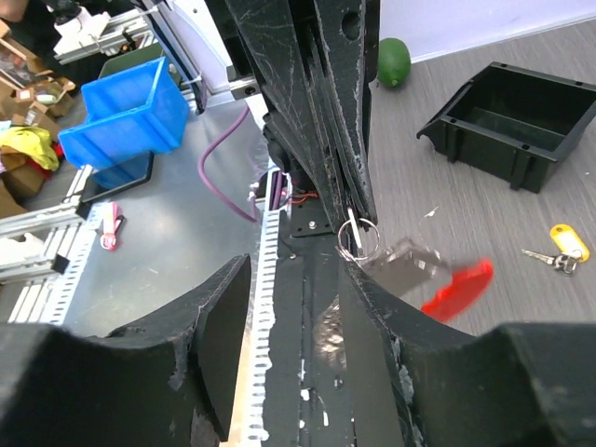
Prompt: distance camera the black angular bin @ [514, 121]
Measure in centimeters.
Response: 51 cm.

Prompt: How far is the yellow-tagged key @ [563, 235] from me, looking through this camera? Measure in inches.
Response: 16 in.

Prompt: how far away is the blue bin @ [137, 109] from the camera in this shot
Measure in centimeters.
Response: 63 cm.

